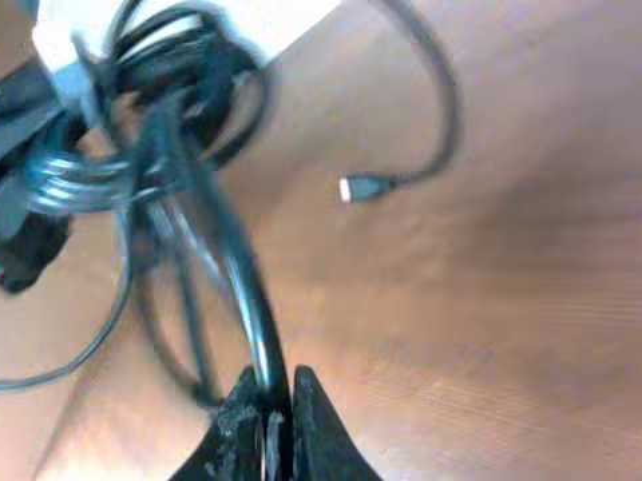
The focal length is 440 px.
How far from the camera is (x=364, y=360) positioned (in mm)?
268

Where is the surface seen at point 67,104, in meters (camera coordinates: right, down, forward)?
(-0.107, -0.058, 0.173)

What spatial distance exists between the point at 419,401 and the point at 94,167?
19.0 centimetres

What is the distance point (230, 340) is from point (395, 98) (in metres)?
0.26

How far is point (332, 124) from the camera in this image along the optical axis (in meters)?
0.45

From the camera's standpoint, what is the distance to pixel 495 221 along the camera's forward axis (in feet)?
0.80

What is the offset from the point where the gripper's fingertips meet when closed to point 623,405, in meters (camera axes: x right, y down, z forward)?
(0.118, 0.025, 0.072)

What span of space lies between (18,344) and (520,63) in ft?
2.86

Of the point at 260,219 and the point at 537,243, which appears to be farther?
the point at 260,219

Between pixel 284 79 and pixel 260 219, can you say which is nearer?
pixel 260 219

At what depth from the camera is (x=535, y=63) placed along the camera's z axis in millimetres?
275

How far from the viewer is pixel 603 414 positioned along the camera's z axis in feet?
0.56

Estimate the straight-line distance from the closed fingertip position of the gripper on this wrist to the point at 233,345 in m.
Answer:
0.31

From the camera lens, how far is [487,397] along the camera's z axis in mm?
203

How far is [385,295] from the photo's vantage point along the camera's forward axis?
27.9cm

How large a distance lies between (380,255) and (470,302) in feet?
0.26

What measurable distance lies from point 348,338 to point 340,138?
211mm

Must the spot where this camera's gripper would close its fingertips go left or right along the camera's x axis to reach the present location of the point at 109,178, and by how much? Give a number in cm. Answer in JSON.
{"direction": "left", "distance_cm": 7.5}

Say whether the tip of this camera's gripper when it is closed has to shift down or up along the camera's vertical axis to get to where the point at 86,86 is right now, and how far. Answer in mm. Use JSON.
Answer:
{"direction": "up", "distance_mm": 99}

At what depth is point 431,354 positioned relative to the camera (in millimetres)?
235

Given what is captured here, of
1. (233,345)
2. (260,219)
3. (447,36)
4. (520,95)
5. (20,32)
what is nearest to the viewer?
(520,95)

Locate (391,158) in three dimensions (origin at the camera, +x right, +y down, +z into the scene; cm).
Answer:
(5.3, -6.4, 34.3)

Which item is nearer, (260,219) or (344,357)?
(344,357)

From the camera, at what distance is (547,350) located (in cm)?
19.4

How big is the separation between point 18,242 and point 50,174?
5.2 cm

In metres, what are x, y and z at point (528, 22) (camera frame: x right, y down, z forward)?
(0.136, -0.144, 0.297)

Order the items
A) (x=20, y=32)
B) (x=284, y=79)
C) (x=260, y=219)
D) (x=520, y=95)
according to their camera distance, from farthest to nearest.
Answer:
(x=20, y=32) > (x=284, y=79) > (x=260, y=219) > (x=520, y=95)
